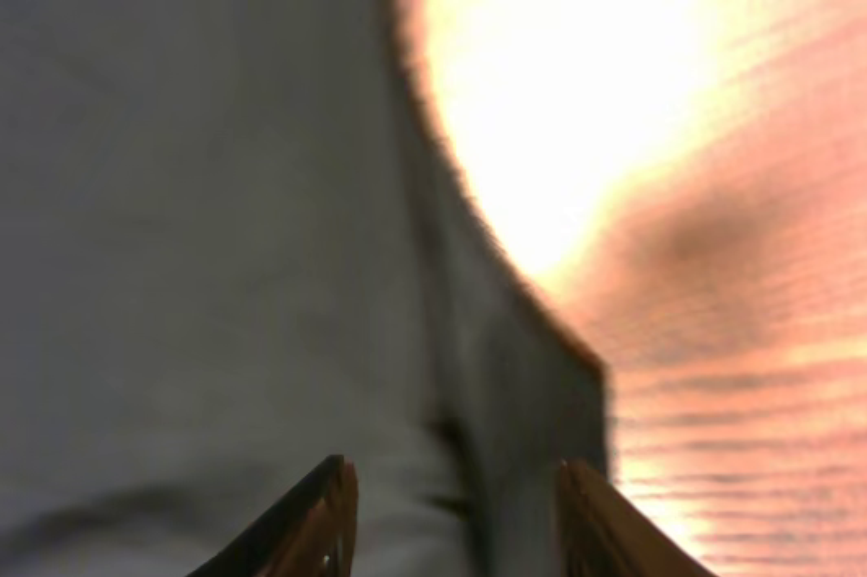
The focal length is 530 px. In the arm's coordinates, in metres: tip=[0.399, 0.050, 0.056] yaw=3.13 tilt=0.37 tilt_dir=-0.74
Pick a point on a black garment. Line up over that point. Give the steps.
Black garment: at (233, 307)
Where the gripper would land: (517, 364)
Error right in the picture ≈ -0.105 m
Error up in the picture ≈ 0.011 m
Picture right, in the arm's axes = (cos(yaw), sin(yaw)) = (cos(3.13), sin(3.13)) = (-1.000, 0.012)
Picture up, in the arm's axes = (-sin(yaw), cos(yaw)) = (-0.012, -1.000)
Move = error right × picture right + error up × picture up = -0.105 × (-1.000, 0.012) + 0.011 × (-0.012, -1.000) = (0.105, -0.012) m
Target = tip + move = (0.399, 0.050) + (0.105, -0.012) = (0.504, 0.038) m
Length of the move = √(0.105² + (-0.012)²) = 0.106 m
Lined up to begin with (within 0.02 m)? 0.106 ≥ 0.02, so no
